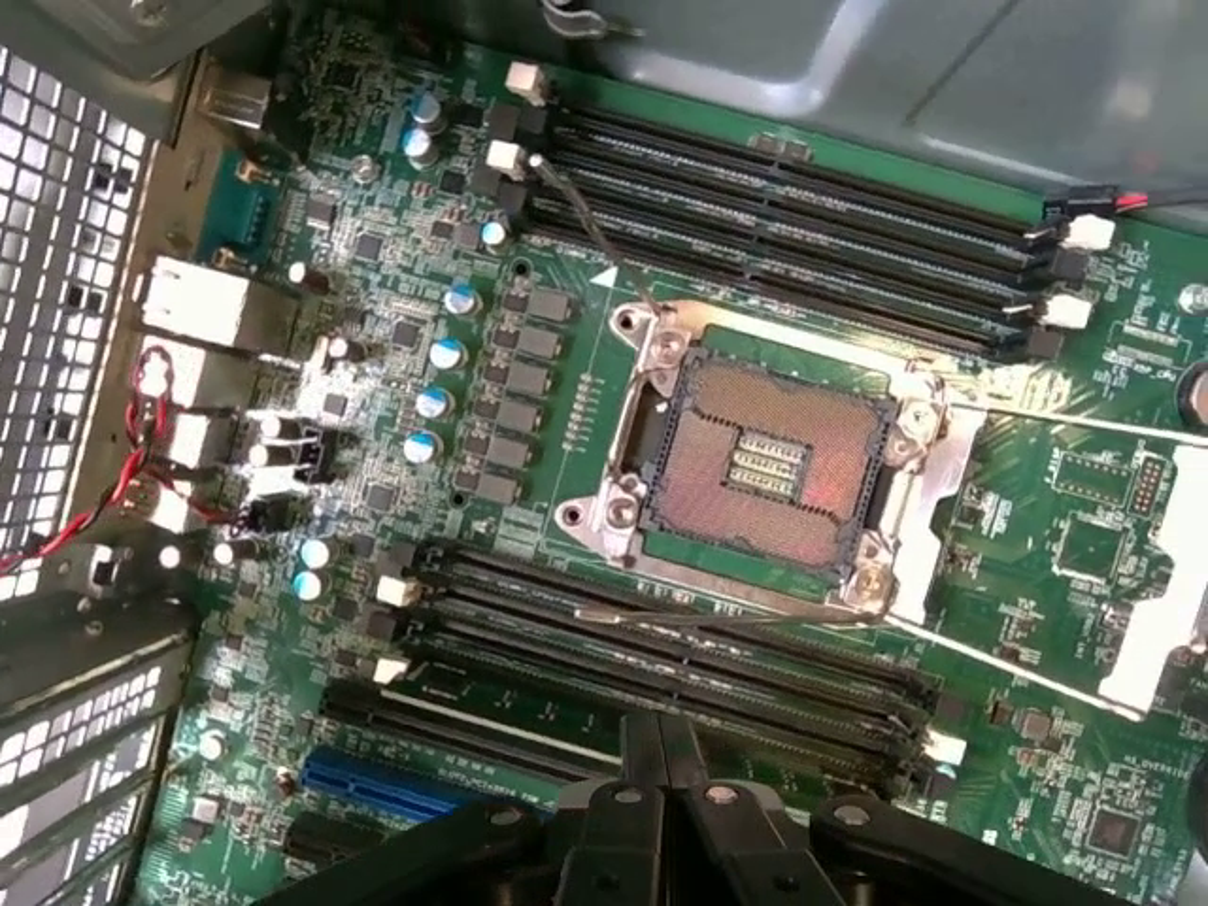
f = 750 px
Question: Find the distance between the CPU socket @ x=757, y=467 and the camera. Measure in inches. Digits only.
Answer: 8.1

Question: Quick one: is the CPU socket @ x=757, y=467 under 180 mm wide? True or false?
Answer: True.

